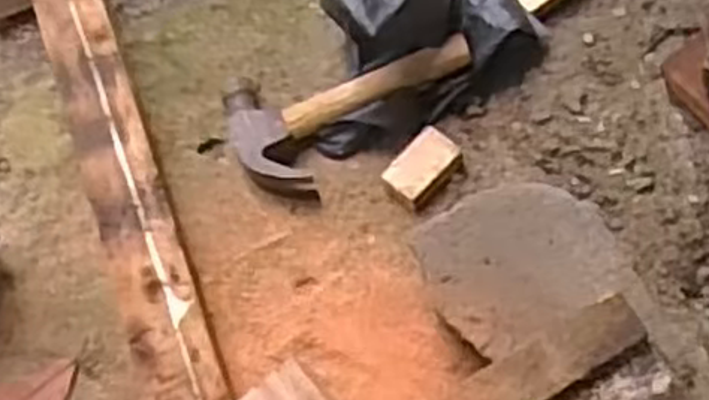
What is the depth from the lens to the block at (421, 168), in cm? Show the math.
Edges: (451, 139), (395, 198)
True size across the line of sight ≈ 6.7 cm
Size in the image = √((451 - 395)² + (198 - 139)²) = 81 px
Focal length ≈ 1060 px
Distance = focal length × true size / size in the image = 1060 × 6.7 / 81 = 87.7 cm
